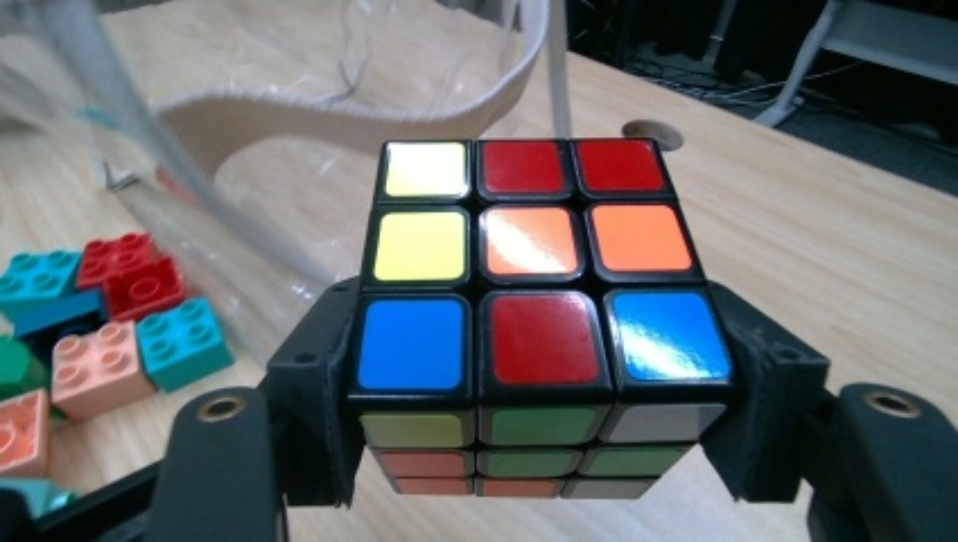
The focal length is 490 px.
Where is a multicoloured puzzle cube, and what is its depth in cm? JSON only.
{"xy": [543, 373], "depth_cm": 6.9}
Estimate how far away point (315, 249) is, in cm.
29.2
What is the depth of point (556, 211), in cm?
8.7
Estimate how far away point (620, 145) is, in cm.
9.6
